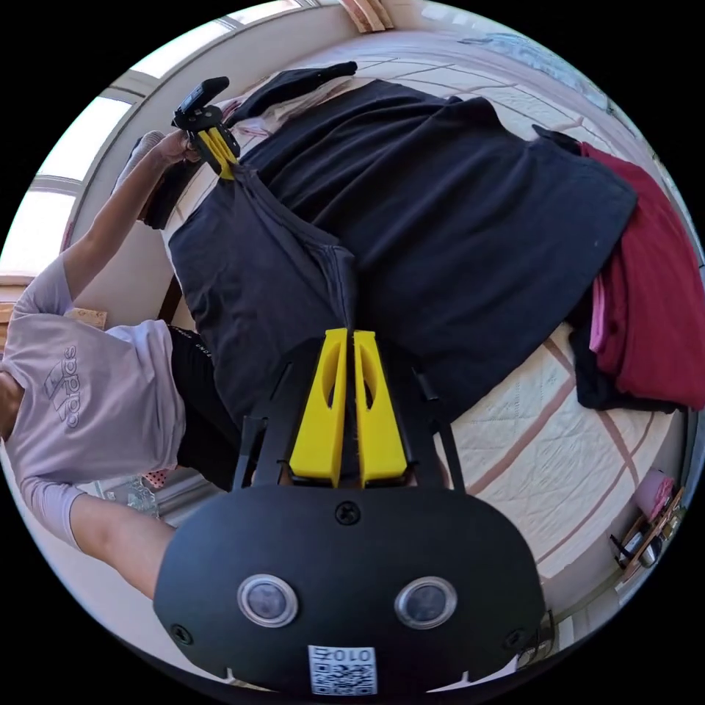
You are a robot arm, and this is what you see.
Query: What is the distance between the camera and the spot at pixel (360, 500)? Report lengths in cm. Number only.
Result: 4.8
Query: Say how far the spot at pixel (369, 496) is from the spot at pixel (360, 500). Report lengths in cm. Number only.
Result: 0.3
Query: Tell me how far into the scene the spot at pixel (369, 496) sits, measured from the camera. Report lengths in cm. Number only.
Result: 4.9
